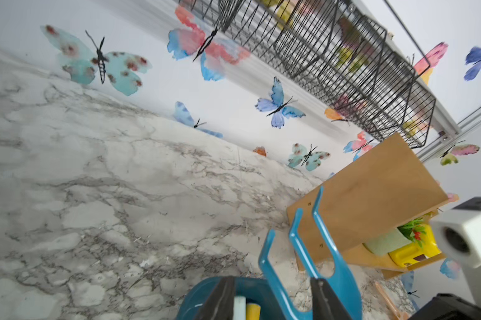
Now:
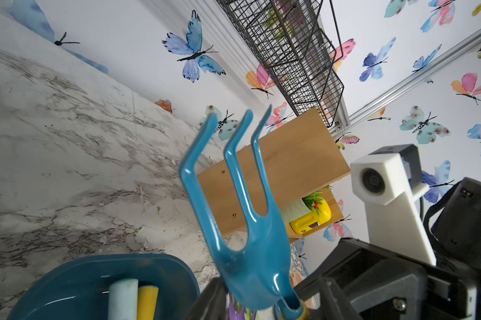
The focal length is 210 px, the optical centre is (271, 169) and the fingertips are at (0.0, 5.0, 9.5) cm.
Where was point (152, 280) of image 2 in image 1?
[256, 299]
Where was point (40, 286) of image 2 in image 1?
[192, 293]
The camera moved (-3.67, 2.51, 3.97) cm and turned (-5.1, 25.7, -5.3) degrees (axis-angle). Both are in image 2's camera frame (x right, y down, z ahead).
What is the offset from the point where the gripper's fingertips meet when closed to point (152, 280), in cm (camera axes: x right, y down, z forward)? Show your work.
Match in image 1: (256, 299)
Lens distortion: small, but non-square pixels can throw off triangulation
Estimated depth ≈ 26.2 cm
Right of the camera ≈ -14.9 cm
Down from the camera ≈ 13.1 cm
Offset = (right, down, depth) − fingertips = (-14.9, 13.1, 26.2) − (0.0, 5.0, 9.5) = (-14.9, 8.1, 16.7) cm
If I closed now, would that point be between the fingertips? no
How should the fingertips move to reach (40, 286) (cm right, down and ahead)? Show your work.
Match in image 1: (192, 293)
Lens distortion: small
Corrected for the turn = (192, 293) rotated by (5.1, -25.7, 5.3) degrees = (45, 292)
Shift in y = 292 − 286 = 6 px, too small to triangulate
Estimated depth ≈ 15.7 cm
Right of the camera ≈ -17.4 cm
Down from the camera ≈ 8.2 cm
Offset = (right, down, depth) − fingertips = (-17.4, 8.2, 15.7) − (0.0, 5.0, 9.5) = (-17.4, 3.2, 6.2) cm
If I closed now, would that point be between the fingertips? no
